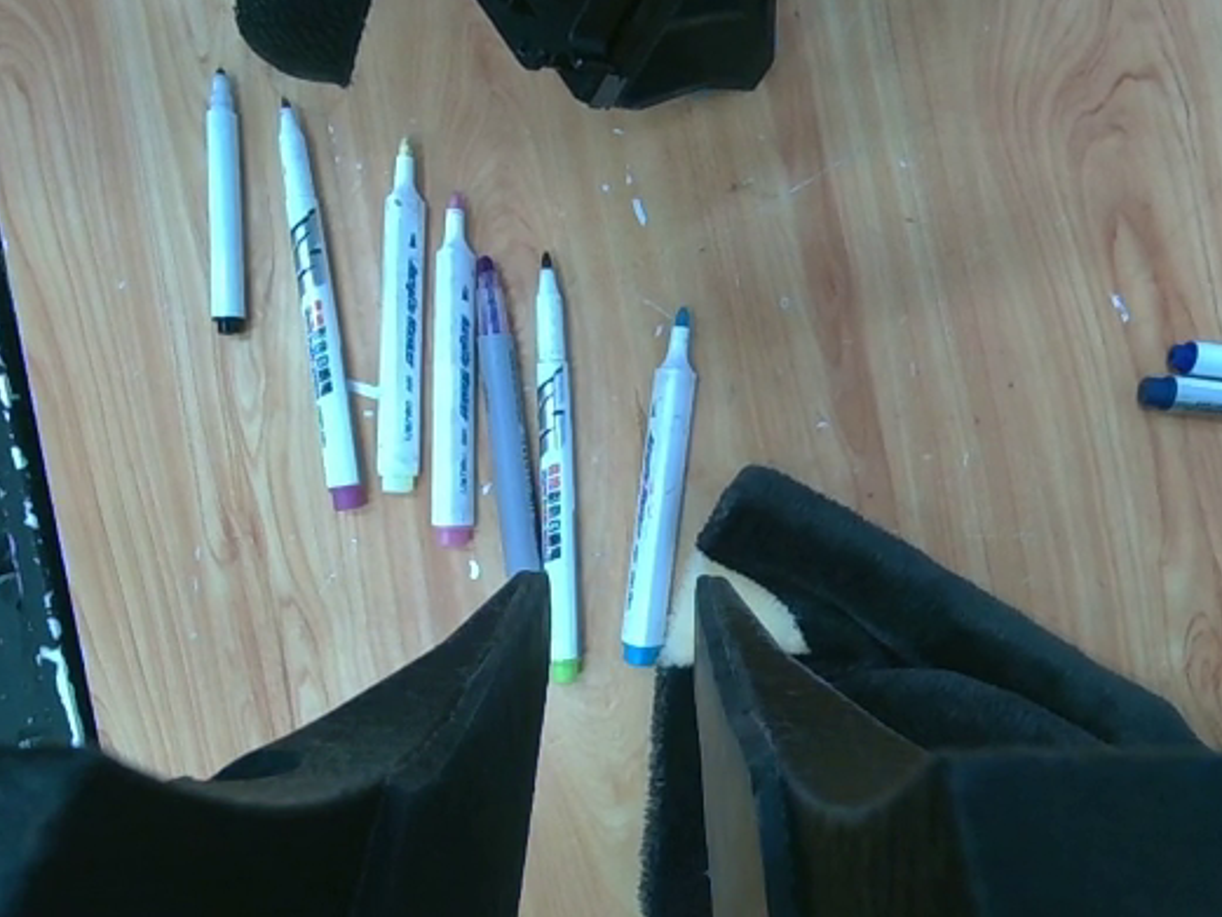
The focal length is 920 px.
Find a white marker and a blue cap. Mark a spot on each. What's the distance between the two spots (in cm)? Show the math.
White marker: at (669, 437), depth ≈ 28.1 cm
Blue cap: at (1185, 355), depth ≈ 27.4 cm
Gap across the image ≈ 15.8 cm
Depth gap = 28.1 − 27.4 = 0.7 cm
Total distance = √(gap across the image² + depth gap²) = √(15.8² + 0.7²) = 15.8 cm
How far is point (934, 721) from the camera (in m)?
0.24
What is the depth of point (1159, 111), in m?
0.28
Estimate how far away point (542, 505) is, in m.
0.28
